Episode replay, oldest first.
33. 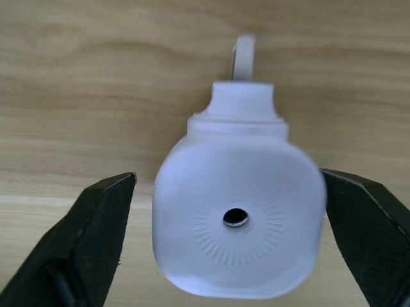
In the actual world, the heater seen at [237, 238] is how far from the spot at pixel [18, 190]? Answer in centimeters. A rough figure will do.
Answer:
11 centimetres.
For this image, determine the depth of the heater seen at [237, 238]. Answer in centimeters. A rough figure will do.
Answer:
8 centimetres.
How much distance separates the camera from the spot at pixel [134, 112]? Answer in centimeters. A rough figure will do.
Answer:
10 centimetres.
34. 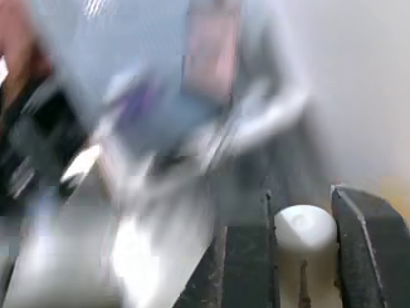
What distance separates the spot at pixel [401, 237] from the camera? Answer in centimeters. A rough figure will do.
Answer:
7 centimetres.
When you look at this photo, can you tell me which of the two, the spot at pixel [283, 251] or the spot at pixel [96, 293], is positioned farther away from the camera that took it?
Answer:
The spot at pixel [96, 293].
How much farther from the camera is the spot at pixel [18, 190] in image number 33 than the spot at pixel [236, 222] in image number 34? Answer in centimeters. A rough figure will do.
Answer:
4 centimetres.
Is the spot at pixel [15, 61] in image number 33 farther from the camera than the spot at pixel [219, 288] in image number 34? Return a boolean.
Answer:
True
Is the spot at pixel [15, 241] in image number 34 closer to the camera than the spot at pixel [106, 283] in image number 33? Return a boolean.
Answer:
False
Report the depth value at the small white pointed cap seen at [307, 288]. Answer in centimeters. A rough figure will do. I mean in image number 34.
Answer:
9 centimetres.
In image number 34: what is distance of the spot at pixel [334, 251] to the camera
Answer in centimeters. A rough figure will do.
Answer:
9 centimetres.
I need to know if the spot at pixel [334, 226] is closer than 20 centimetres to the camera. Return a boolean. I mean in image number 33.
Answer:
True
